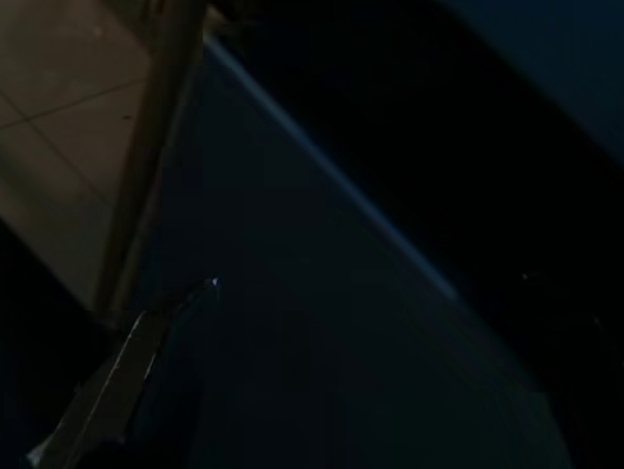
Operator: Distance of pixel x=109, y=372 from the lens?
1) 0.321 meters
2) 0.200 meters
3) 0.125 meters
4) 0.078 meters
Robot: 4
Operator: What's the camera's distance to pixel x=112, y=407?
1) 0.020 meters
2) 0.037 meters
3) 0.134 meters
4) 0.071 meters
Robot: 4
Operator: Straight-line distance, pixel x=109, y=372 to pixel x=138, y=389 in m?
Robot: 0.007 meters
